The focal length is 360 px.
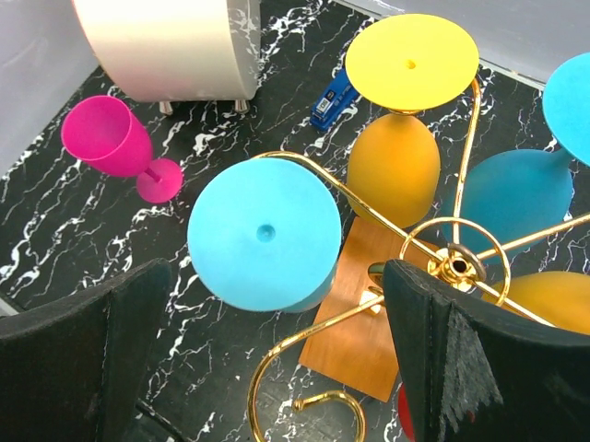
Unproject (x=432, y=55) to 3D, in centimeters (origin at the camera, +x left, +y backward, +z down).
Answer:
(-8.0, -21.0, -9.8)

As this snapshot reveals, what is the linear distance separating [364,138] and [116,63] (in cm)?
32.7

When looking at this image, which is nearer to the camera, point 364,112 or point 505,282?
point 505,282

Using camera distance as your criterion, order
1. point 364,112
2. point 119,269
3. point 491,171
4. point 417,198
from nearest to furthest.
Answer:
point 491,171
point 417,198
point 119,269
point 364,112

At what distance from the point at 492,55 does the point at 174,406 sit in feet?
2.32

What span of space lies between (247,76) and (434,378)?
480mm

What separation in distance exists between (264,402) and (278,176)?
1.268 feet

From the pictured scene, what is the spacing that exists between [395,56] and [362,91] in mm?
33

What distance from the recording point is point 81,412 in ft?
0.28

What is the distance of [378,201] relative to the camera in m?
0.31

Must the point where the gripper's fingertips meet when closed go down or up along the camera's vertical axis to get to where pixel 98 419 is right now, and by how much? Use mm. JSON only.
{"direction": "down", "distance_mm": 33}

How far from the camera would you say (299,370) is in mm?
476

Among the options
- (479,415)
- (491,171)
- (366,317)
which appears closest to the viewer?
(479,415)

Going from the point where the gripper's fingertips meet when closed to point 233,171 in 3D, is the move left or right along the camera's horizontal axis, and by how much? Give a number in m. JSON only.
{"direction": "left", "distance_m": 0.023}

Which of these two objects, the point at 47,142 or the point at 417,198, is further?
the point at 47,142

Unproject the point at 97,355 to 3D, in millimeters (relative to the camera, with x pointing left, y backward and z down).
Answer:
(50, -91, 33)

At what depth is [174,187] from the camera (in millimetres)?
558

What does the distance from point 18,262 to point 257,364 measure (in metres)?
0.40

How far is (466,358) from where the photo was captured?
81mm

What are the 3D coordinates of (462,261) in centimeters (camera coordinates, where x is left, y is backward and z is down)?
(-8.3, -17.9, 1.9)

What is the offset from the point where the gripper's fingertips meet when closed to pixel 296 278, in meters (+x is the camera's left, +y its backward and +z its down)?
(-0.008, -0.020, 0.009)

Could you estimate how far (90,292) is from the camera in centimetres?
10.2

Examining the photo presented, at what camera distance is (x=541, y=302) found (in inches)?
9.59

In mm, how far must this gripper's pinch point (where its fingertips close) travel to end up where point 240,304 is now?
32

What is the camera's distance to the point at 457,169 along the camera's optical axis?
533mm

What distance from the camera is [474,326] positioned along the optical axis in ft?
0.26
